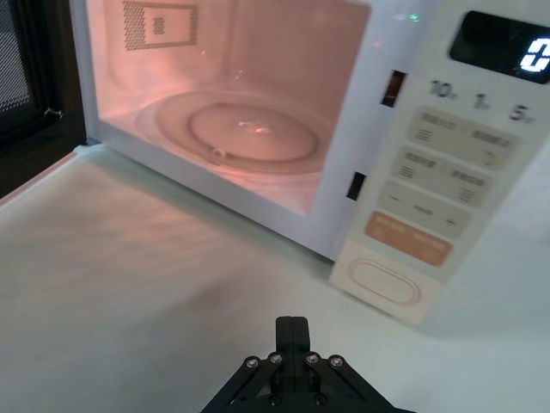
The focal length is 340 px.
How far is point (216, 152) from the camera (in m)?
0.38
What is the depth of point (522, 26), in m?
0.17
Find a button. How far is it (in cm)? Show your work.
Pixel: (426, 211)
Endpoints: (381, 192), (464, 227)
Size in the image = √((464 − 381)² + (227 − 192)²) = 90 px
True size ≈ 5.8 cm
Depth = focal length × true size ÷ size in the image = 340 × 5.8 ÷ 90 = 21.9 cm
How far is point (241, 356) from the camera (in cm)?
24.1
